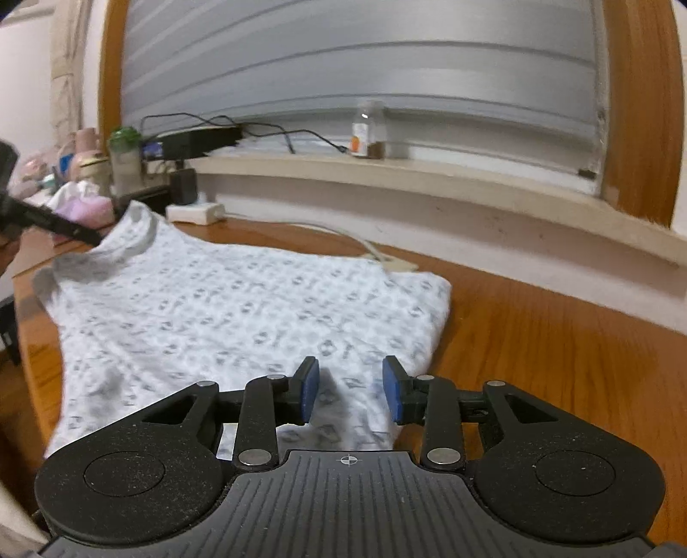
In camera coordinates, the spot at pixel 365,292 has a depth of 10 inches.
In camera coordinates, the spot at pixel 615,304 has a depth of 11 inches.
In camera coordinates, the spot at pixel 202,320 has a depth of 9 inches.
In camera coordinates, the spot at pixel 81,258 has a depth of 12 inches.
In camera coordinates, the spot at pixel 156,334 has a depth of 8 inches.
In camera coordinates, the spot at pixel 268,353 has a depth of 7 inches.
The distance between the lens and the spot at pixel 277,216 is 20 inches.
